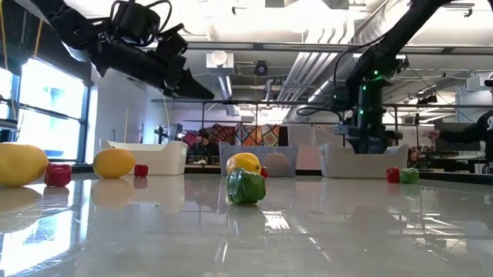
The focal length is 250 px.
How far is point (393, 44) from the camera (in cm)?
57.0
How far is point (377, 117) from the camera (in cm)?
59.9
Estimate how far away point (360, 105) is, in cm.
62.0
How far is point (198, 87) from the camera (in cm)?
50.1
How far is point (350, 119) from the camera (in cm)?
65.3
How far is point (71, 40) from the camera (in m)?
0.419
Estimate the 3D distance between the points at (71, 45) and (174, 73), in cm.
17.7
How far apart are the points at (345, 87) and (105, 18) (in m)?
0.570
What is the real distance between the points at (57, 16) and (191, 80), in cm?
23.4
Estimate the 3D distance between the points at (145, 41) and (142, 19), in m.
0.040
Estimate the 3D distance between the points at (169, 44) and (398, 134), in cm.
56.9
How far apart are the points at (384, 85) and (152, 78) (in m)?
0.524
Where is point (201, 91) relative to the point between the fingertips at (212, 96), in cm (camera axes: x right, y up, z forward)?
-2.1, 0.8, -1.9
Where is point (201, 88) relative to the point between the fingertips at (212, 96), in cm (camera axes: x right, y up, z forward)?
-2.0, 1.4, -2.1
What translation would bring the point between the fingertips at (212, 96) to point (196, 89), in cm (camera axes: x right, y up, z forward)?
-3.0, 1.0, -2.5
